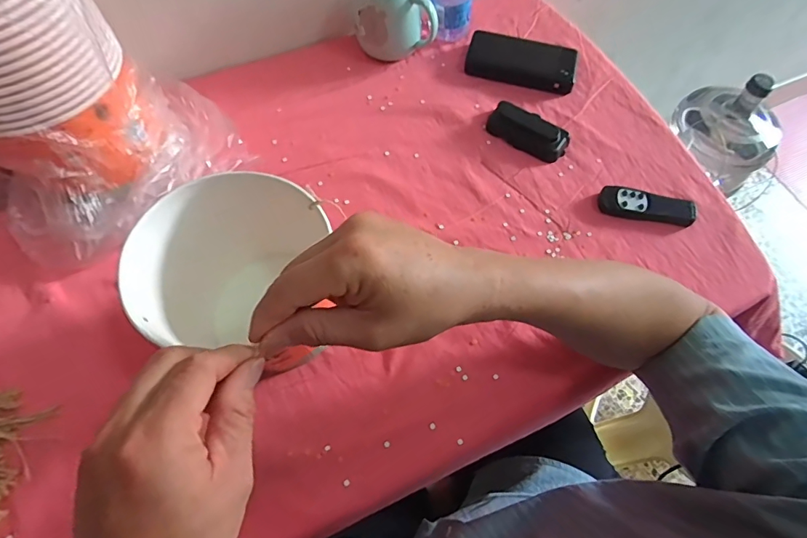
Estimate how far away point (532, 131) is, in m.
0.575
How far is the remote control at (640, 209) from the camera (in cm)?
54.5
